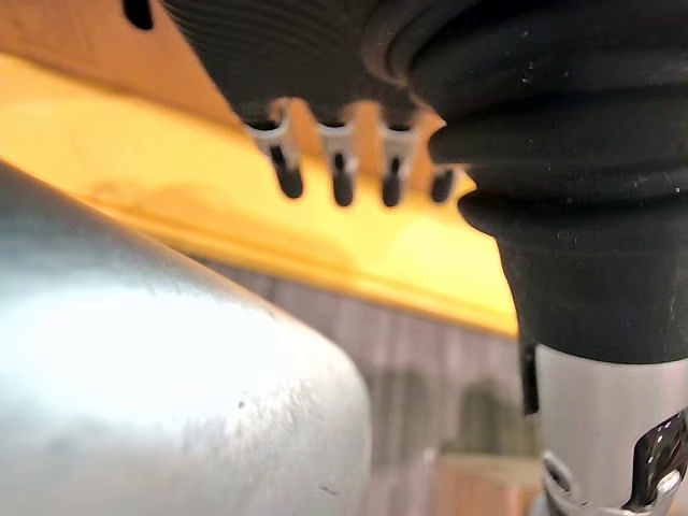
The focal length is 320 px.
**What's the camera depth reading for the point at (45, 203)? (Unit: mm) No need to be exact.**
62 millimetres.

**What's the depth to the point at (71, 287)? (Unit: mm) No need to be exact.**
60 millimetres.

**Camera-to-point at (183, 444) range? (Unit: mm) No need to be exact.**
70 millimetres.

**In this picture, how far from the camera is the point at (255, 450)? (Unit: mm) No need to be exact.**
96 millimetres.

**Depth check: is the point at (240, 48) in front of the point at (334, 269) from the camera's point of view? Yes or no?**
Yes.

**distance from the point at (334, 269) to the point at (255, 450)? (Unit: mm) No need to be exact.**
325 millimetres.

